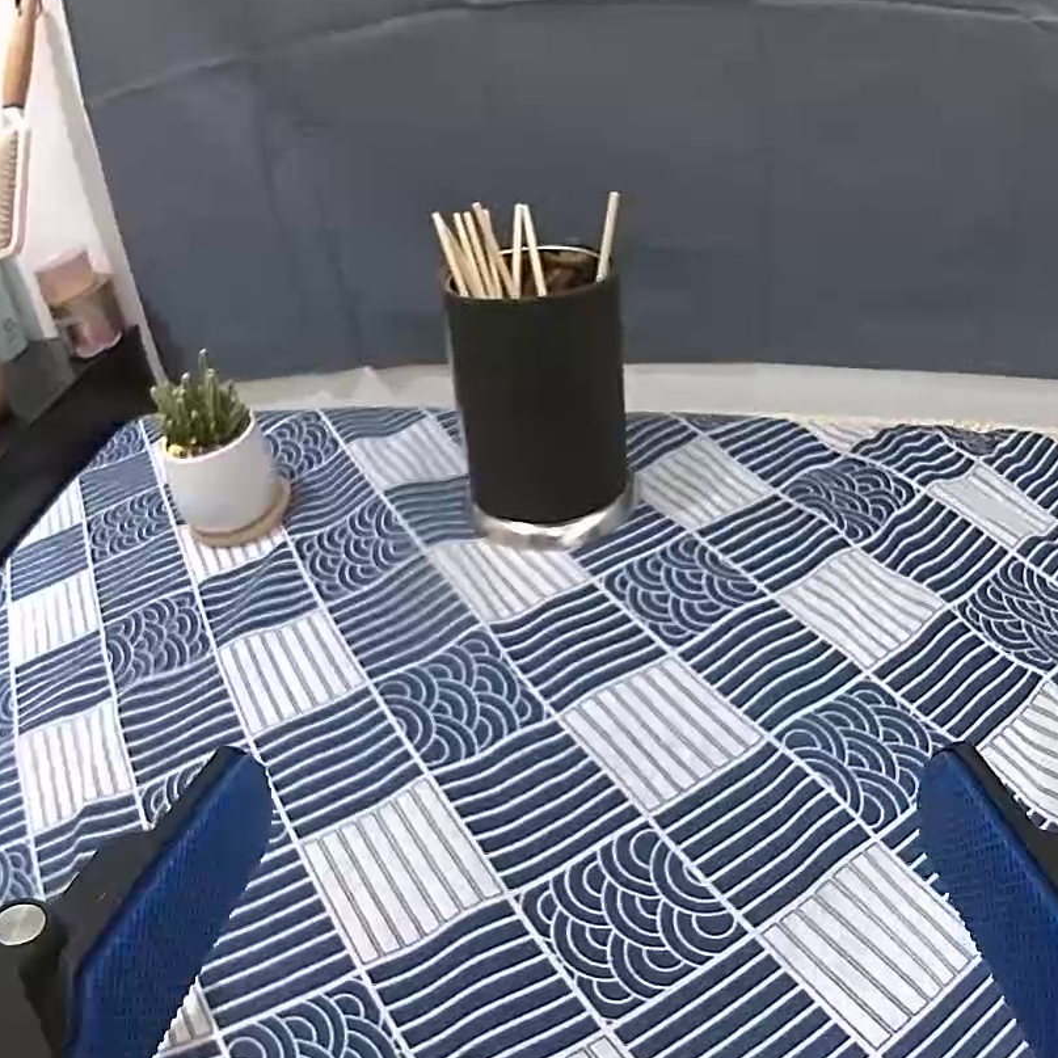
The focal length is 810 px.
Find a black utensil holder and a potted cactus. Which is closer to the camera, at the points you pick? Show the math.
Black utensil holder: pixel (538, 367), depth ≈ 44.3 cm
Potted cactus: pixel (218, 463), depth ≈ 49.1 cm
Depths: 44.3 < 49.1
Closer to the camera: black utensil holder
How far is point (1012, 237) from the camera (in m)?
0.549
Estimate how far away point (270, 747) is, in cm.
39.2
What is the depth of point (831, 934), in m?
0.296
